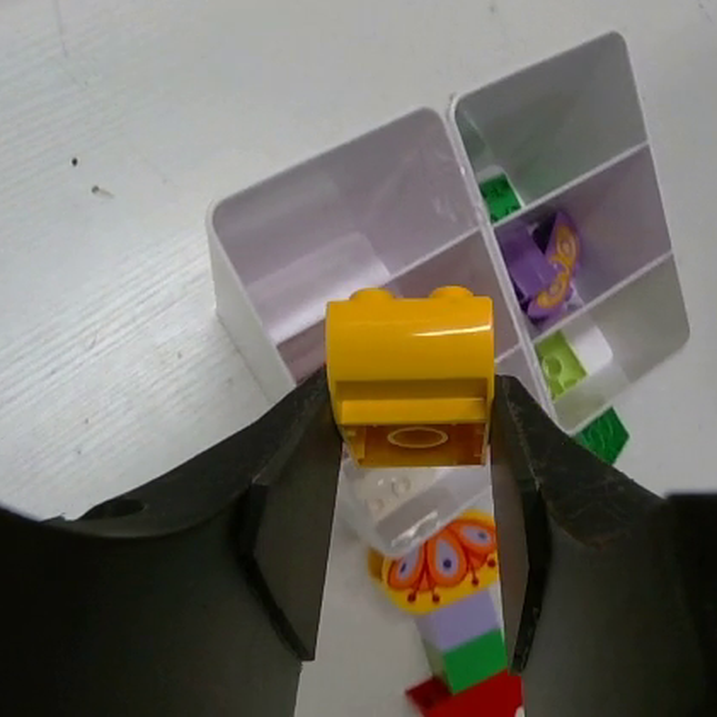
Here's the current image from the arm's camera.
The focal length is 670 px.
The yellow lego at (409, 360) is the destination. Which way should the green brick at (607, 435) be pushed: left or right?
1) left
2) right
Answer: 1) left
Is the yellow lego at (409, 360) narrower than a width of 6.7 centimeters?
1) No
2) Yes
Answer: 2) Yes
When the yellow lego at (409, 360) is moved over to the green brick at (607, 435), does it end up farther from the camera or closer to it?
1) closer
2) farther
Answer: 2) farther
